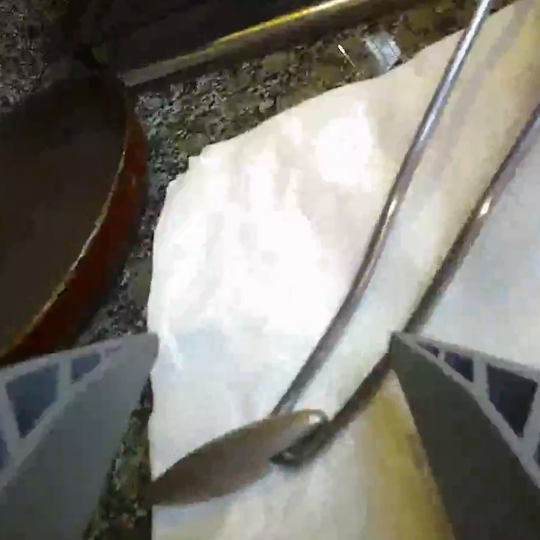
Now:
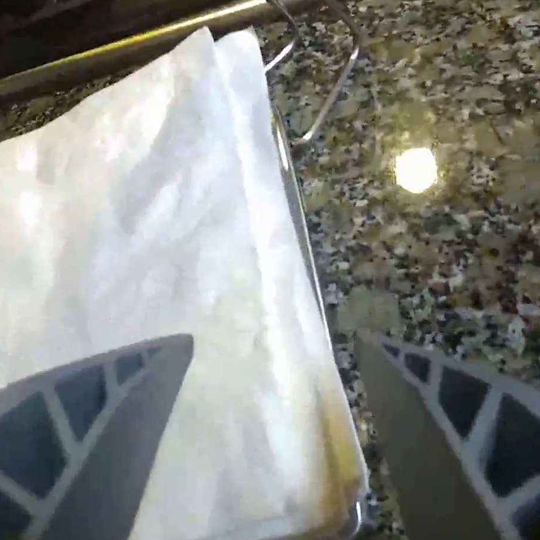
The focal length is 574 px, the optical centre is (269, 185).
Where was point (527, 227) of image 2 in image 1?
out of view
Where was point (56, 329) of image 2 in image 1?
hidden
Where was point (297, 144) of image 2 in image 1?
out of view
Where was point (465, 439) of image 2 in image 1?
on the gripper
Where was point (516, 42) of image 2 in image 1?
out of view
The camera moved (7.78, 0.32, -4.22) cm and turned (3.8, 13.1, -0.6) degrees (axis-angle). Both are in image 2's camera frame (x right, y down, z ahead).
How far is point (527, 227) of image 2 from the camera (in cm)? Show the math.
Same point in image 1: out of view, so can't triangulate
Depth by eye ~ 17.9 cm
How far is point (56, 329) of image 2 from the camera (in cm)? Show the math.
Same point in image 1: hidden, so can't triangulate
Depth by eye ~ 17.0 cm
